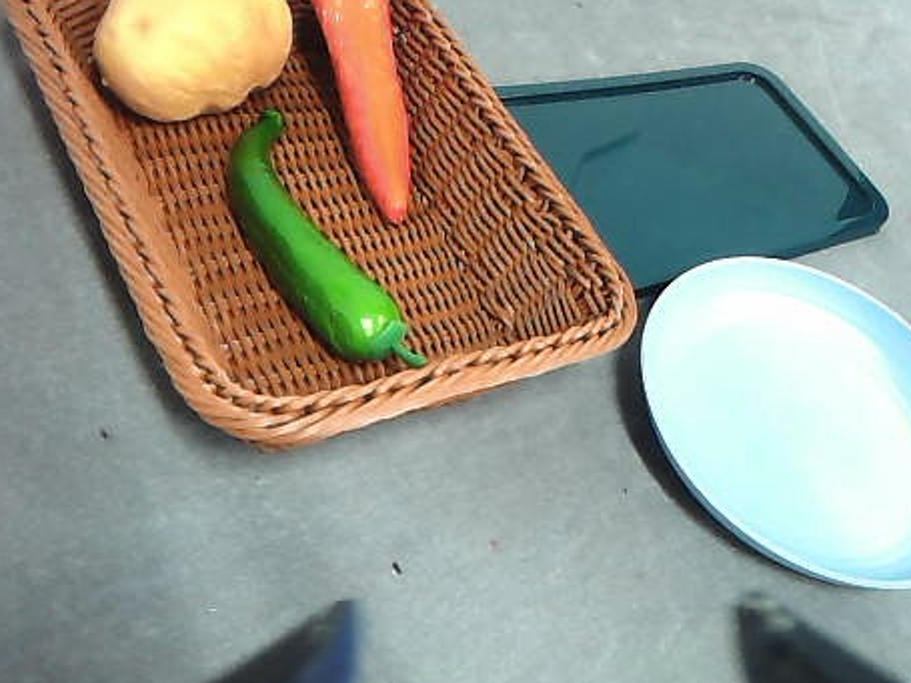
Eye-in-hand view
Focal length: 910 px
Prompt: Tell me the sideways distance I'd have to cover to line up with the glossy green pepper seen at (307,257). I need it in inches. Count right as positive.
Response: -4.0

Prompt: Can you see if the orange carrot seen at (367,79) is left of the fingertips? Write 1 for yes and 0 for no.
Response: 1

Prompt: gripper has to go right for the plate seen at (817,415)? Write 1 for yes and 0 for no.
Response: 1

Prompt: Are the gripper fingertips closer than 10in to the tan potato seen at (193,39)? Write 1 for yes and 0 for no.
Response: 0

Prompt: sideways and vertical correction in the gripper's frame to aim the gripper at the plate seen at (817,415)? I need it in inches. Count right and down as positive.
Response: (5.6, 3.4)

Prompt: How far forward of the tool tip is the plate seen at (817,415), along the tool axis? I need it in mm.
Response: 346

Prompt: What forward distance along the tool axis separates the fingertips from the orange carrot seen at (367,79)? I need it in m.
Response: 0.358

